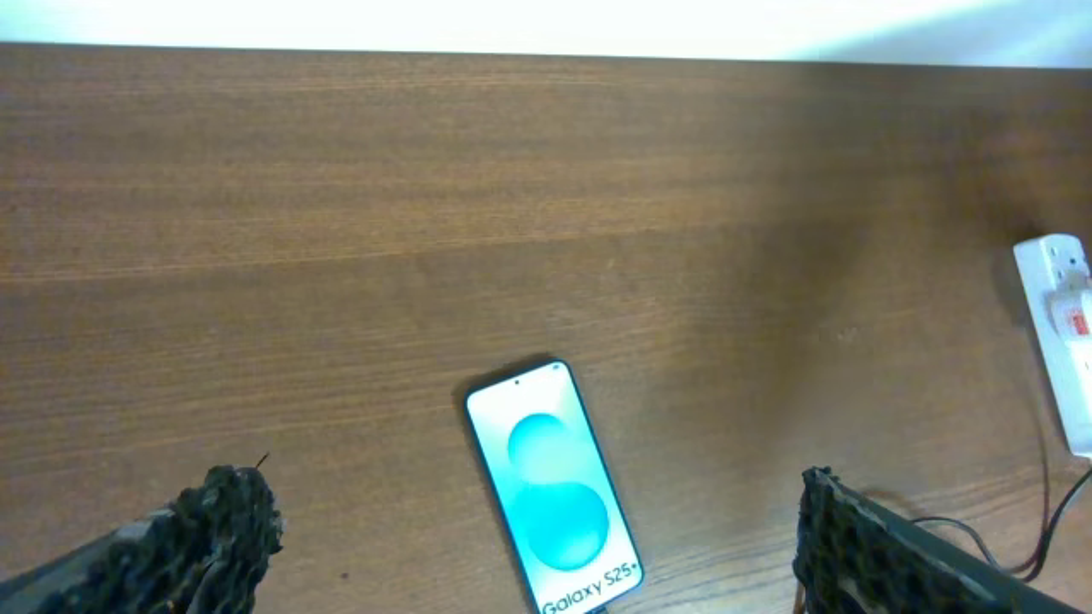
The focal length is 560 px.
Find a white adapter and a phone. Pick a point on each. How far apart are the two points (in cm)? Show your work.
White adapter: at (1051, 263), depth: about 51.6 cm
Phone: at (570, 536), depth: about 35.4 cm
Offset across the image: about 49.7 cm
Depth offset = 51.6 - 35.4 = 16.2 cm
Total distance = sqrt(offset across the image^2 + depth offset^2) = sqrt(49.7^2 + 16.2^2) = 52.3 cm
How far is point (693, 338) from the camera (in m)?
0.418
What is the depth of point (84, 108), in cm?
33.0
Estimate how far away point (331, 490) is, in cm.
32.9
